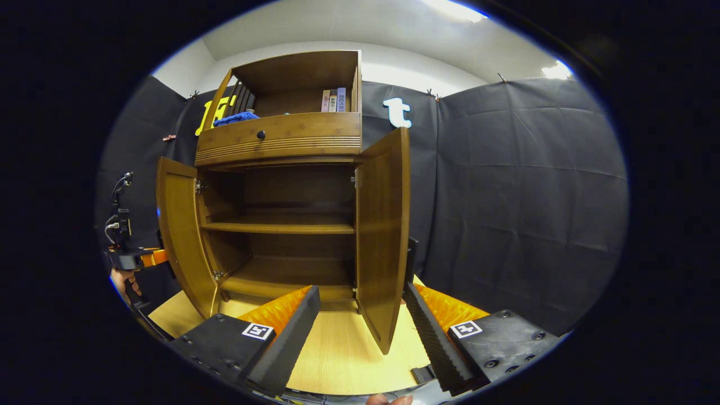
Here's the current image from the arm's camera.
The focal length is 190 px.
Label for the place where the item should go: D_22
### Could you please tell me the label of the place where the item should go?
It is D_22.

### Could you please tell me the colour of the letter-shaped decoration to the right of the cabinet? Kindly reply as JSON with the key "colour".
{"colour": "light blue"}

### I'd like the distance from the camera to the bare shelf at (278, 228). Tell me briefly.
I'd estimate 50.5 cm.

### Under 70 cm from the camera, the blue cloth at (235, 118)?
yes

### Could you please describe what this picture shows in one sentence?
A wide-angle view shows a wooden cabinet with its two lower doors open, standing in front of dark curtain-like panels, with a pair of gripper jaws in the foreground.

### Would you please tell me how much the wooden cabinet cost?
Sorry, the photo can't show that.

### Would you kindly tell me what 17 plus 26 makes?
It makes 43.

